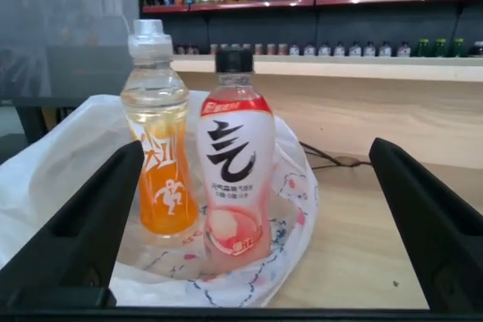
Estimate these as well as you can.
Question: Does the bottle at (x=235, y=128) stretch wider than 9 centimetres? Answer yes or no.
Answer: no

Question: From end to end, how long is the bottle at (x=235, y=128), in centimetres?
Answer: 18.5 centimetres

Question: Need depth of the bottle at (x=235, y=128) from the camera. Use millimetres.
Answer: 214 millimetres

